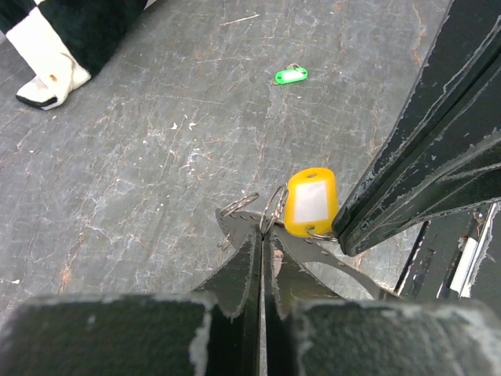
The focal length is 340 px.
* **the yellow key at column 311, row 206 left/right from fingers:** 1.9 centimeters to the right.
